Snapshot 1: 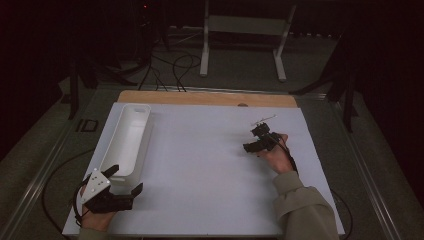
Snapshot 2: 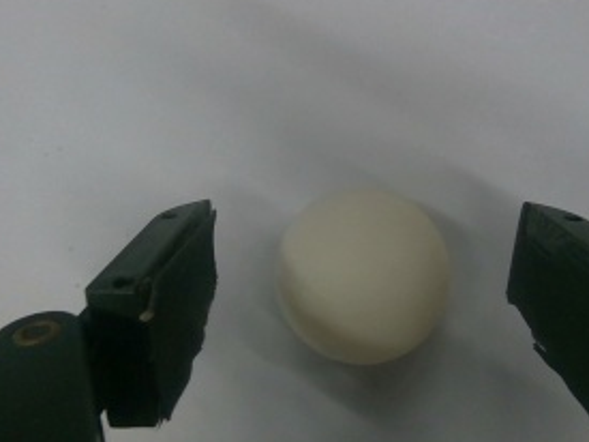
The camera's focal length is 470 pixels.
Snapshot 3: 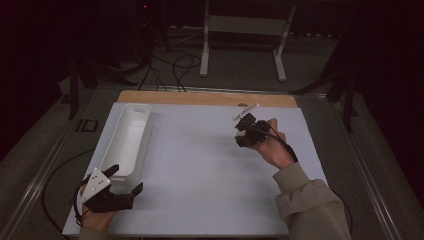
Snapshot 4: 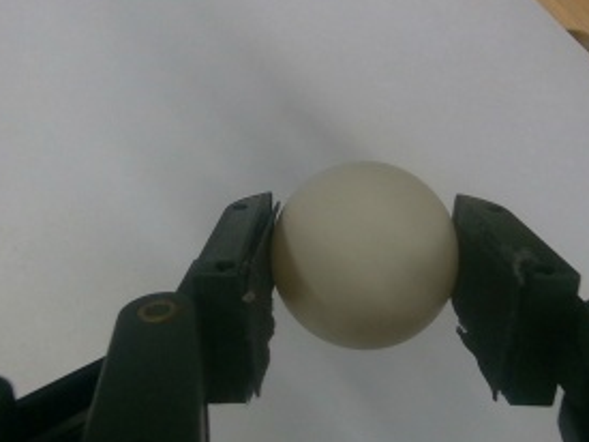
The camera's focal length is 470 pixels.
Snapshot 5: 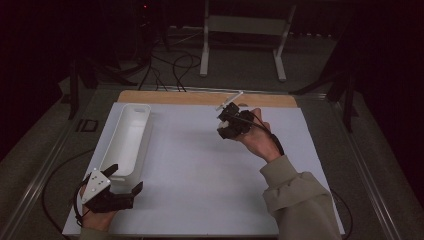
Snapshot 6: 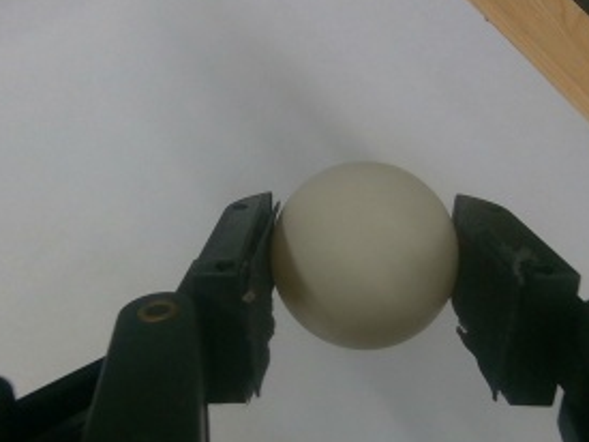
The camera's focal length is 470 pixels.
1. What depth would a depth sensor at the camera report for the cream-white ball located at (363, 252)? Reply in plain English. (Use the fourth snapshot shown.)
8.5 cm from the camera.
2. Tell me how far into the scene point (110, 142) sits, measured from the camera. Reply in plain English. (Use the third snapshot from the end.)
21.6 cm.
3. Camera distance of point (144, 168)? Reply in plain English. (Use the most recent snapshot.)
Close to 25.9 cm.
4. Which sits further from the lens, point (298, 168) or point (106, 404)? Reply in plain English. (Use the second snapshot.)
Point (298, 168) lies farther out.
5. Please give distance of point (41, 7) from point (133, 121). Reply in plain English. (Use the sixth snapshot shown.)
Straight line: 8.8 cm.
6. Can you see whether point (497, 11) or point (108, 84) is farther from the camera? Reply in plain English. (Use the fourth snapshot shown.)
Farther: point (497, 11)
